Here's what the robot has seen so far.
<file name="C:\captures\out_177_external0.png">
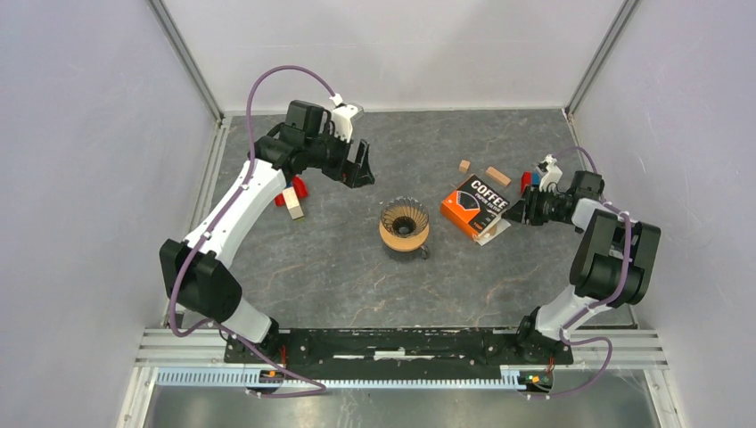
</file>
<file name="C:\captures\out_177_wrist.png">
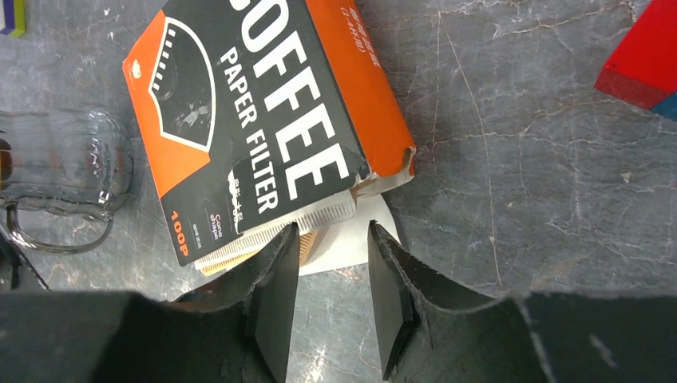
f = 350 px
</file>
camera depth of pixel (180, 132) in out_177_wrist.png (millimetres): 179
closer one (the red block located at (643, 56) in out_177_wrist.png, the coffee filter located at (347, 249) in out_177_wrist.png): red block
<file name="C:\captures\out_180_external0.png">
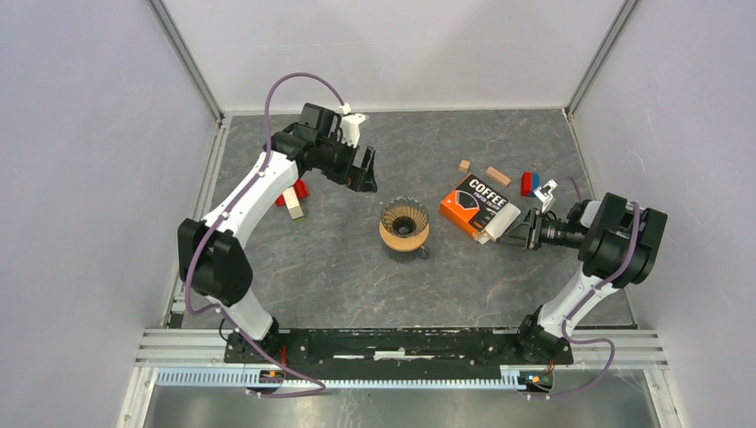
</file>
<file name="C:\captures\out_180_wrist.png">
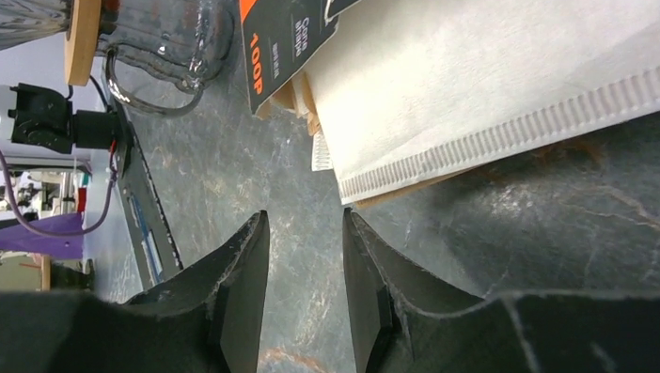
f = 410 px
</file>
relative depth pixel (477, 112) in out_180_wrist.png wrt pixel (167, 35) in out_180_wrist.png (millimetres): -168
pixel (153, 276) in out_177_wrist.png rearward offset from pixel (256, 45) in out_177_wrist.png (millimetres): 156
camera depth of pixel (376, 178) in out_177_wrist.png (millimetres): 127
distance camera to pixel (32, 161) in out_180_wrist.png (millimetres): 871
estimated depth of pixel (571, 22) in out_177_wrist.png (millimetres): 133
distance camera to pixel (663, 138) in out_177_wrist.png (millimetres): 120
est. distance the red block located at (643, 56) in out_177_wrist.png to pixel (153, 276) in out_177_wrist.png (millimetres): 345
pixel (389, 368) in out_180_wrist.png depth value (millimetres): 67
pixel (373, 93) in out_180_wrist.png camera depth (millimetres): 130
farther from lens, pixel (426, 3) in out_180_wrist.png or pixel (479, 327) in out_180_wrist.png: pixel (426, 3) in out_180_wrist.png
